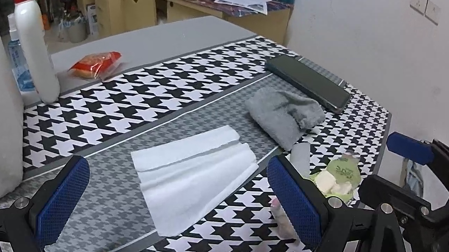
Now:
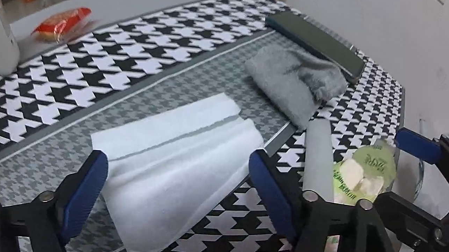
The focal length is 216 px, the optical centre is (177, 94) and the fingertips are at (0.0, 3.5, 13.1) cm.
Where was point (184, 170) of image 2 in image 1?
[198, 177]
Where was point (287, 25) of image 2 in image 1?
[283, 67]
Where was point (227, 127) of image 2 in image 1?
[230, 148]
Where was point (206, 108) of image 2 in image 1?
[215, 135]
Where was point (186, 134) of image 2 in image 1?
[200, 153]
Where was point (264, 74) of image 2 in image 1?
[258, 111]
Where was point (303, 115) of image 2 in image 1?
[288, 140]
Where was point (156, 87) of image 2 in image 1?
[177, 120]
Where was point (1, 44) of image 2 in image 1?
[47, 77]
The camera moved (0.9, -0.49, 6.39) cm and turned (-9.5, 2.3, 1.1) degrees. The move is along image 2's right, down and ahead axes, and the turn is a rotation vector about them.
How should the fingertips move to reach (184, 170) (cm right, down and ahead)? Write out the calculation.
Match in image 1: (198, 177)
Lens distortion: too large to triangulate
Estimated depth ≈ 12.5 cm
Right of the camera ≈ 0.4 cm
Down from the camera ≈ 4.6 cm
From the fingertips = (right, down, depth) - fingertips = (0.4, 4.6, 12.5) - (0.0, 3.5, 13.1) = (0.4, 1.1, -0.6) cm
Would the fingertips close on that exact spot? yes
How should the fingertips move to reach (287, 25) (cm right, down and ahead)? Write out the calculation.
Match in image 1: (283, 67)
Lens distortion: too large to triangulate
Estimated depth ≈ 26.9 cm
Right of the camera ≈ 15.8 cm
Down from the camera ≈ -9.9 cm
From the fingertips = (right, down, depth) - fingertips = (15.8, -9.9, 26.9) - (0.0, 3.5, 13.1) = (15.8, -13.4, 13.8) cm
Would the fingertips close on that exact spot? no
